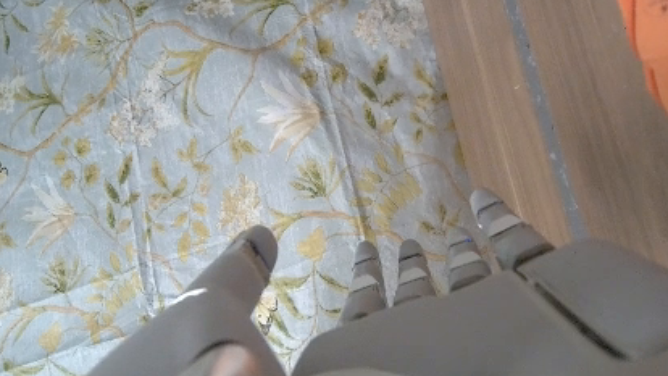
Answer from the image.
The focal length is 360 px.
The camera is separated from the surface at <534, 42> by 23.4 centimeters.
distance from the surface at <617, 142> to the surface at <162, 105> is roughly 60.3 centimeters
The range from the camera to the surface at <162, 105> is 59.9 centimeters.
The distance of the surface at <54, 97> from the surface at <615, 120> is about 79.5 centimeters.
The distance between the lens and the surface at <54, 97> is 65.5 centimeters.
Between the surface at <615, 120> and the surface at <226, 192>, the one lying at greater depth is the surface at <226, 192>.
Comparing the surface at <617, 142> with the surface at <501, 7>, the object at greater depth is the surface at <501, 7>.
